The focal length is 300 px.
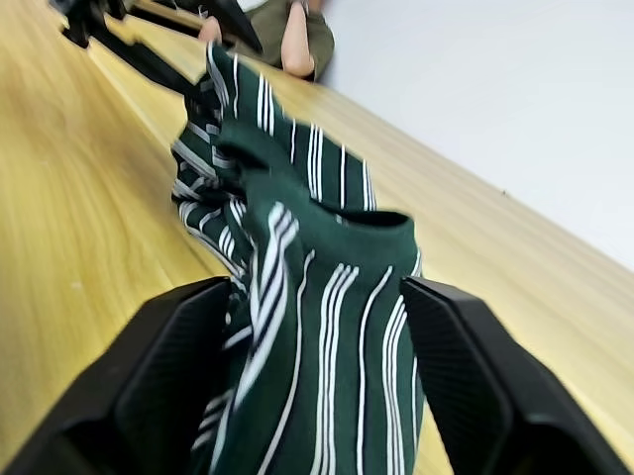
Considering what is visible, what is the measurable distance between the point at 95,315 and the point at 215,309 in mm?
82

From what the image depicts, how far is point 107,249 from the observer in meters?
0.16

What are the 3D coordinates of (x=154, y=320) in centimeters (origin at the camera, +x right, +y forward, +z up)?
(-3.6, 6.6, -1.5)

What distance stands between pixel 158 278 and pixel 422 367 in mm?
137

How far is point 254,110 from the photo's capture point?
0.602 ft

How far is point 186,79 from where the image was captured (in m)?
0.21

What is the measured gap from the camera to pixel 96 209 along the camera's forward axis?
0.18 m

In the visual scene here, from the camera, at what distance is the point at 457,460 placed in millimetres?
67

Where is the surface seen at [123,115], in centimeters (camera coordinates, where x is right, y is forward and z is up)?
(-18.9, 29.5, 13.6)

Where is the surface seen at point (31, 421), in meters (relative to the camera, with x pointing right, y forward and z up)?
(-0.094, 0.097, -0.055)

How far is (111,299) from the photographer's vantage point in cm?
14.1

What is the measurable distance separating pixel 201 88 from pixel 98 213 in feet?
0.33

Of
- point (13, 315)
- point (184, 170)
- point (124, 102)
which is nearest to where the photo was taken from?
point (13, 315)

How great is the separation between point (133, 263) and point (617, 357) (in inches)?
15.91

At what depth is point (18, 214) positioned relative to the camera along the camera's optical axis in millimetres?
160

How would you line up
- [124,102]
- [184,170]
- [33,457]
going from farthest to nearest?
[124,102] → [184,170] → [33,457]

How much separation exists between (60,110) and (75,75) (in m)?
0.10

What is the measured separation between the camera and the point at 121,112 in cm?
29.9

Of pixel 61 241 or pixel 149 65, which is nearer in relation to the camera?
pixel 61 241

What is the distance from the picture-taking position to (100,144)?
24.0cm

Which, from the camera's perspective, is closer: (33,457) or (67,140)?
(33,457)

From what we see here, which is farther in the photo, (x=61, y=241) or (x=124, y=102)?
(x=124, y=102)
